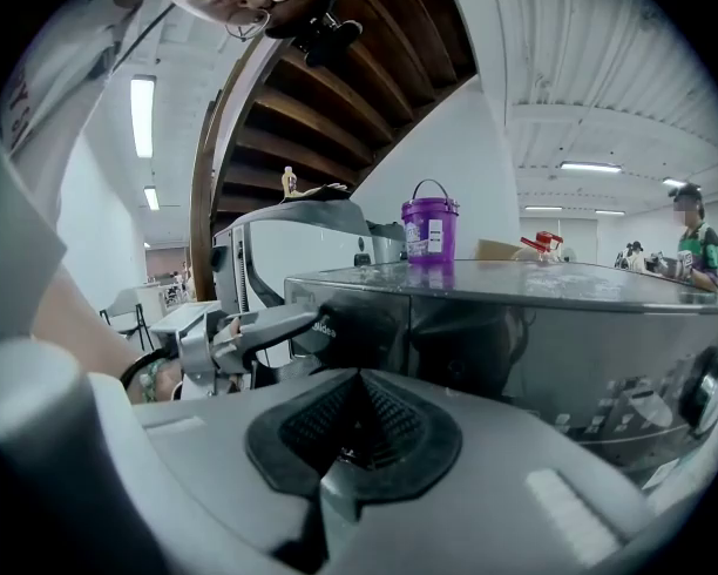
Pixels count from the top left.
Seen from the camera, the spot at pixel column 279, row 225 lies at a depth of 47.4 cm.
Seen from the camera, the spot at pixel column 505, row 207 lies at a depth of 108.4 cm.
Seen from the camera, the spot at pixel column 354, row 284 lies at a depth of 15.9 cm.
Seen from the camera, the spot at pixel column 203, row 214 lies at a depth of 103.5 cm.
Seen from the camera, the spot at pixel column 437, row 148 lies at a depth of 120.1 cm.
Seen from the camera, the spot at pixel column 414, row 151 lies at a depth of 129.9 cm.
